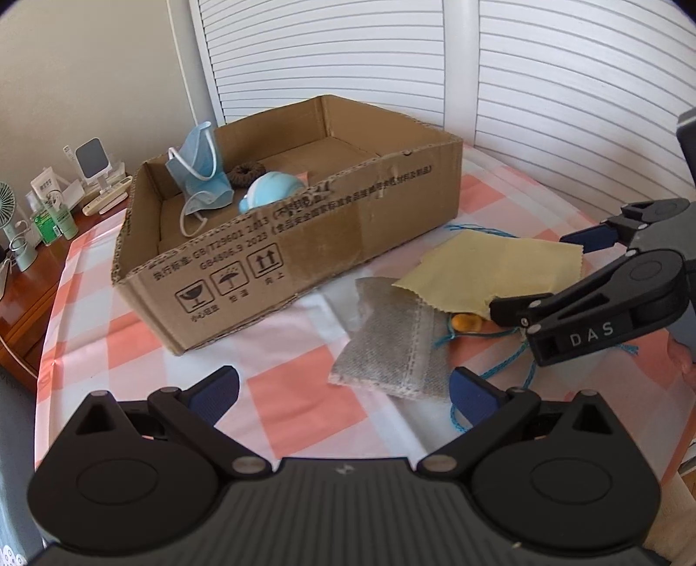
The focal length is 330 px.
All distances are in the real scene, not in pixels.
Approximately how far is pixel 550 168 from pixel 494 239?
25.4 cm

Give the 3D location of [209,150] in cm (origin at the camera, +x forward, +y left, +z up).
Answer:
(27.9, 13.3, 13.8)

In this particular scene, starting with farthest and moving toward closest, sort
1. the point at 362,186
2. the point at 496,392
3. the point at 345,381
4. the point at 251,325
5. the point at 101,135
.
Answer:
the point at 101,135 > the point at 251,325 > the point at 362,186 > the point at 345,381 > the point at 496,392

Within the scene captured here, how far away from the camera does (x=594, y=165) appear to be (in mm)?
302

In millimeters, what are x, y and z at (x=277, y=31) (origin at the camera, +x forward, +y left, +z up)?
(512, 140, 546)

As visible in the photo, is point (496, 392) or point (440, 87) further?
point (440, 87)

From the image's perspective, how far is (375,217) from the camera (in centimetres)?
21.2

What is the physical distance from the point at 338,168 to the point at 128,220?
8.26 inches

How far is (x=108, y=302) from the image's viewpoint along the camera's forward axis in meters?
0.25

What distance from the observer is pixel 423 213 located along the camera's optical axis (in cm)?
23.4

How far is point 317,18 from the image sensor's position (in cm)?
44.2

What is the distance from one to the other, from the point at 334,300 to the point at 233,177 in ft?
0.65

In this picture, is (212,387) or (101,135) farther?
(101,135)

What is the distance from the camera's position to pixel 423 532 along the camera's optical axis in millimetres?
40

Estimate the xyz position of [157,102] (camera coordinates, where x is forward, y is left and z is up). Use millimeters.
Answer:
(698, 533, 537)

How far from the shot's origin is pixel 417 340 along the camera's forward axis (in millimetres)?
176

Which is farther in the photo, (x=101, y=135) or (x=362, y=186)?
(x=101, y=135)

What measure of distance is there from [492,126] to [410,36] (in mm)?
194

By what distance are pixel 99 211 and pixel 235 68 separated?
49.1 cm

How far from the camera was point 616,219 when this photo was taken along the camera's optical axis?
0.545 feet

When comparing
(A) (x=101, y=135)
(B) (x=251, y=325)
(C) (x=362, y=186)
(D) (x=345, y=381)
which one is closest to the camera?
(D) (x=345, y=381)

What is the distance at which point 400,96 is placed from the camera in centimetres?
47.1

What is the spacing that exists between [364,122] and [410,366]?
0.27 meters
